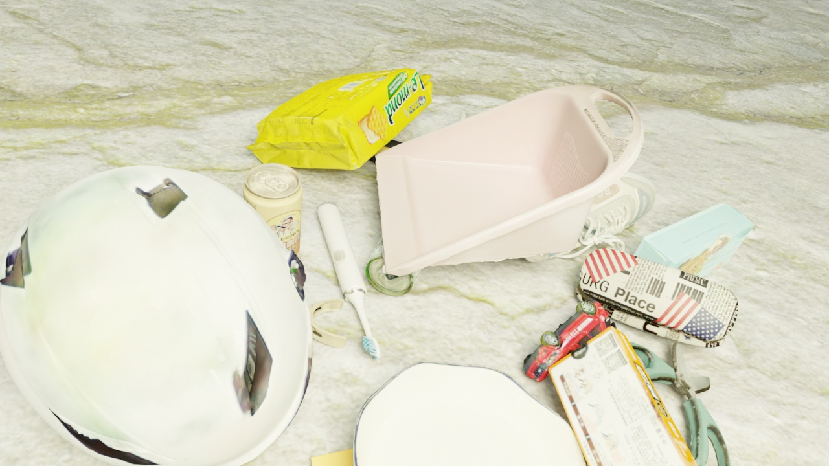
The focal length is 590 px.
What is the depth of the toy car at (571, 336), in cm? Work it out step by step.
Edges: (524, 372), (603, 307)
Actual size across the view ≈ 10.5 cm
Size in the image = √((603 - 524)² + (372 - 307)²) = 102 px
Distance from the camera = focal length · actual size / size in the image = 590 · 10.5 / 102 = 60.7 cm
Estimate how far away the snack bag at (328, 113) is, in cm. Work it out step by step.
Edges: (247, 147), (431, 101)
Actual size across the view ≈ 25.7 cm
Size in the image = √((431 - 247)² + (147 - 101)²) = 190 px
Distance from the camera = focal length · actual size / size in the image = 590 · 25.7 / 190 = 79.8 cm
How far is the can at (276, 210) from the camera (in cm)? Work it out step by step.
Edges: (288, 166), (288, 249)
Actual size across the view ≈ 8.7 cm
Size in the image = 249 - 166 = 83 px
Distance from the camera = focal length · actual size / size in the image = 590 · 8.7 / 83 = 61.8 cm
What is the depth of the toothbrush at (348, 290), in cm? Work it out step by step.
Edges: (325, 203), (375, 359)
Actual size across the view ≈ 17.8 cm
Size in the image = √((375 - 325)² + (359 - 203)²) = 164 px
Distance from the camera = focal length · actual size / size in the image = 590 · 17.8 / 164 = 64.0 cm
